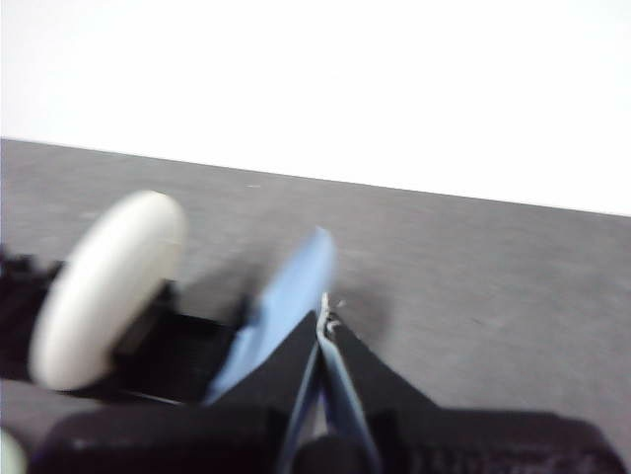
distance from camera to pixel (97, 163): 84.8 cm
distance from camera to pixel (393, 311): 54.5 cm
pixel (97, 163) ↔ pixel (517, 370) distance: 78.9 cm
